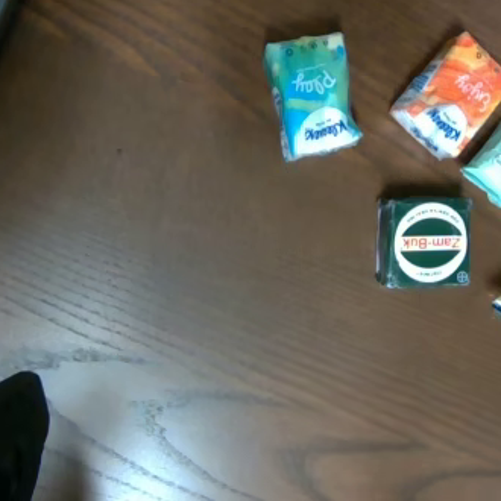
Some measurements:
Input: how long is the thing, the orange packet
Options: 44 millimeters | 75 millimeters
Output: 75 millimeters
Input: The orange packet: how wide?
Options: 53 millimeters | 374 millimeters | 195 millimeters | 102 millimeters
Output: 53 millimeters
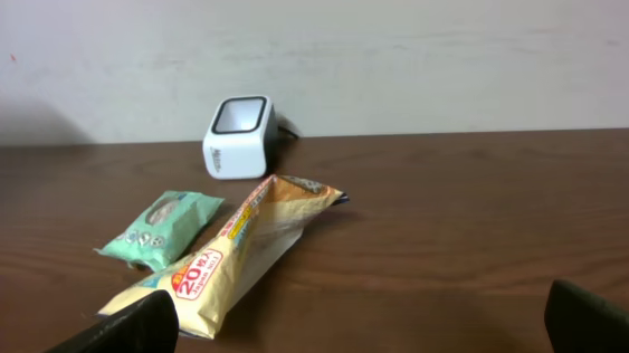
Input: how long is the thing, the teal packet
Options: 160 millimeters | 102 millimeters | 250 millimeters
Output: 102 millimeters
